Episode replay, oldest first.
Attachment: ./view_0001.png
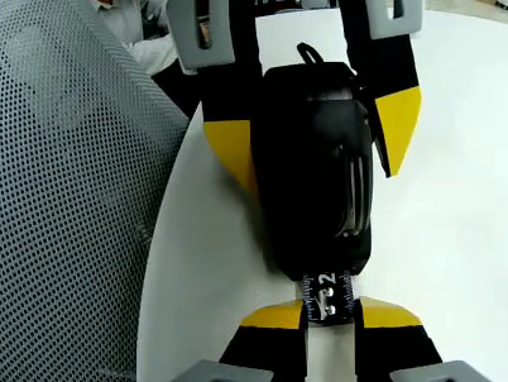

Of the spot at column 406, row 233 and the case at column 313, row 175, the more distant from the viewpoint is the spot at column 406, row 233.
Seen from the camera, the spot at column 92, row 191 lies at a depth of 16.1 centimeters.
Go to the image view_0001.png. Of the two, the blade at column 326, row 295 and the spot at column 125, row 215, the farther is the spot at column 125, row 215.
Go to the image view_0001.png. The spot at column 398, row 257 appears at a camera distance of 12.5 centimeters.
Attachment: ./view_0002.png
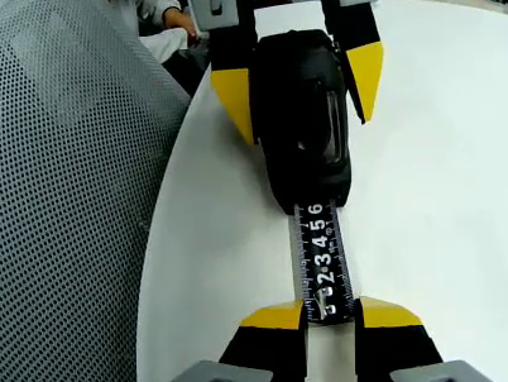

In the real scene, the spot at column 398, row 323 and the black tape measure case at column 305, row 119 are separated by 9.4 centimeters, point to point.
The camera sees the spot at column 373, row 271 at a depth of 12.6 centimeters.
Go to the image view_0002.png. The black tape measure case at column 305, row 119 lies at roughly 11.7 centimeters from the camera.
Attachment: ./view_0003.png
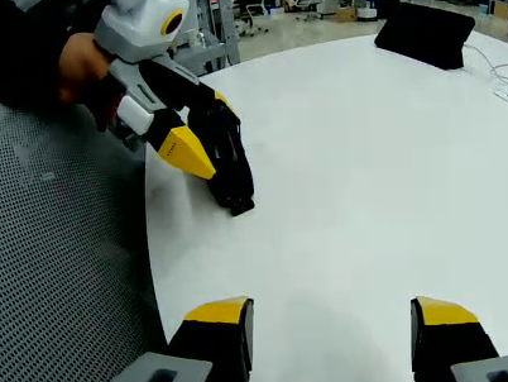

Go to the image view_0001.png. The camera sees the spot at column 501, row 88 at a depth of 17.5 centimeters.
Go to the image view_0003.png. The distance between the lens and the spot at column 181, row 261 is 23.7 centimeters.
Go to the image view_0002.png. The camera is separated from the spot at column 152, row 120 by 22.2 centimeters.
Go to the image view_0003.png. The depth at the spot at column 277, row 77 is 48.7 centimeters.
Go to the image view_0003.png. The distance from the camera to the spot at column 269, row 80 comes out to 48.1 centimeters.
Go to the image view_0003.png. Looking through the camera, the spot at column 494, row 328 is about 11.6 centimeters away.
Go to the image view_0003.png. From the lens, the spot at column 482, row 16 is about 306.7 centimeters away.
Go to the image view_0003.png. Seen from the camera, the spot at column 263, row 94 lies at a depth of 44.1 centimeters.
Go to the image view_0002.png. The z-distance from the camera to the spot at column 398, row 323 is 7.7 centimeters.
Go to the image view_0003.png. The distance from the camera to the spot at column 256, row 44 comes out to 333.9 centimeters.
